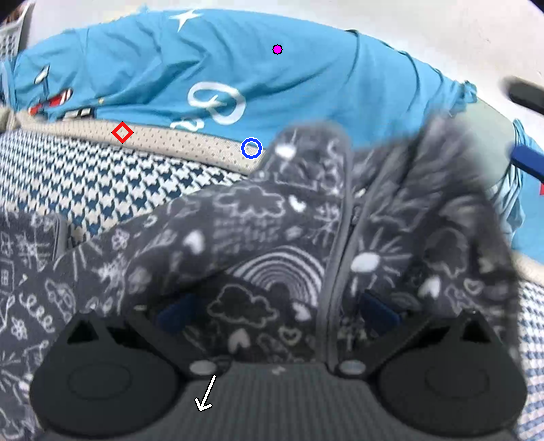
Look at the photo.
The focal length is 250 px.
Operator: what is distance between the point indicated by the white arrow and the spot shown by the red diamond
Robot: Roughly 12.9 inches.
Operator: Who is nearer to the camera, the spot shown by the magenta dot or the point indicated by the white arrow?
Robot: Should be the point indicated by the white arrow.
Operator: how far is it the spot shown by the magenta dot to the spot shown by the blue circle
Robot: Looks like 4.6 inches.
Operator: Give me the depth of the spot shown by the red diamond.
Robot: Somewhere near 10.2 inches.
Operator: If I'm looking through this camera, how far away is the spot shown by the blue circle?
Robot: Around 10.2 inches.
